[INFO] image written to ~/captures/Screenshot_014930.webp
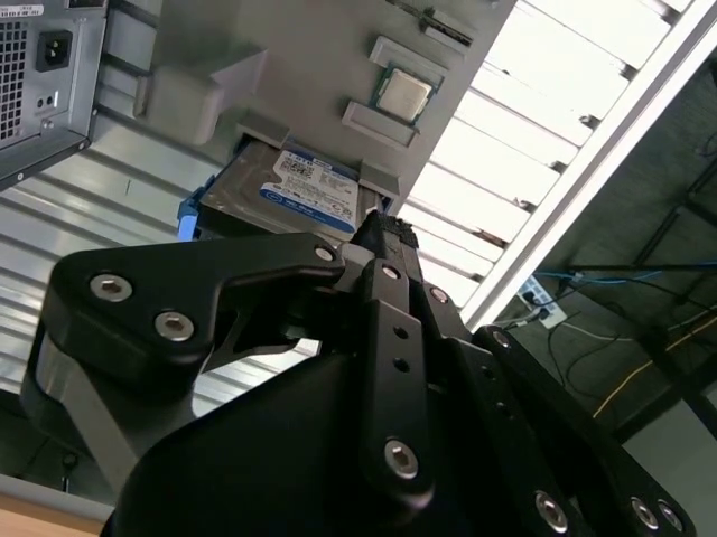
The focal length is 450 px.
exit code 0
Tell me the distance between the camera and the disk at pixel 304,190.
Roughly 27.8 centimetres.
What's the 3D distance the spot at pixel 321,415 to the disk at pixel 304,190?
Roughly 21.8 centimetres.
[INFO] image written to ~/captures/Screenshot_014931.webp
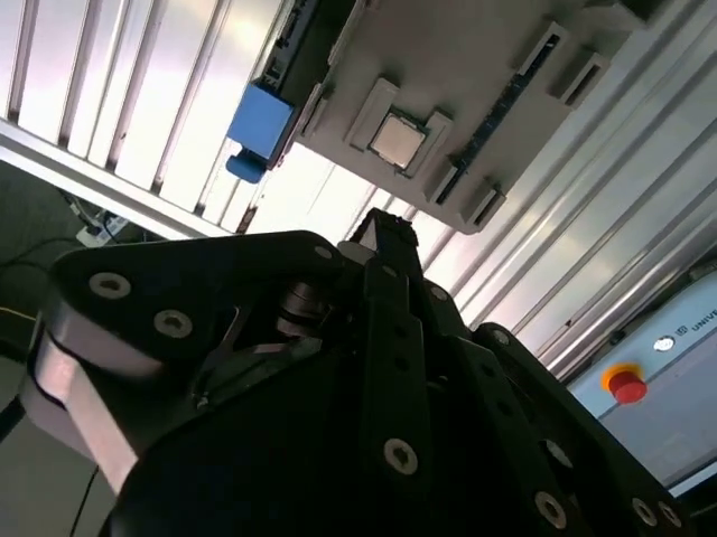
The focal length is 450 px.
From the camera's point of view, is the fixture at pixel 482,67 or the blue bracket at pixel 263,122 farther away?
The fixture.
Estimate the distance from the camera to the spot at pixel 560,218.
Roughly 38.1 centimetres.
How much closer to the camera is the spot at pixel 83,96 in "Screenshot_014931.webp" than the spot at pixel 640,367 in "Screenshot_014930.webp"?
119.0 centimetres.
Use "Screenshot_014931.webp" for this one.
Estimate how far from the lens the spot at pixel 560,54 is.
Roughly 30.6 centimetres.
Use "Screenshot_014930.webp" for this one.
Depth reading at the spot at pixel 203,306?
Roughly 7.9 centimetres.
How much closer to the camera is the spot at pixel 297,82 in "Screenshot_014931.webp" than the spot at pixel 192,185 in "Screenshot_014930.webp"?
19.1 centimetres.
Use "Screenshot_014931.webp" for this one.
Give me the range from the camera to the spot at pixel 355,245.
Roughly 14.0 centimetres.
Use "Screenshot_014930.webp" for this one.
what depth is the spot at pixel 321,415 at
Roughly 7.4 centimetres.
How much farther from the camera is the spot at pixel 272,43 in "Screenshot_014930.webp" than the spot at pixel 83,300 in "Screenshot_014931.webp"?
24.3 centimetres.
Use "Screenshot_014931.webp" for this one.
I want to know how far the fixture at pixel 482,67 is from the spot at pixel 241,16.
Roughly 17.6 centimetres.
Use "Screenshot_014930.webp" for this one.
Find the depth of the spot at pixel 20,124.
Roughly 28.8 centimetres.
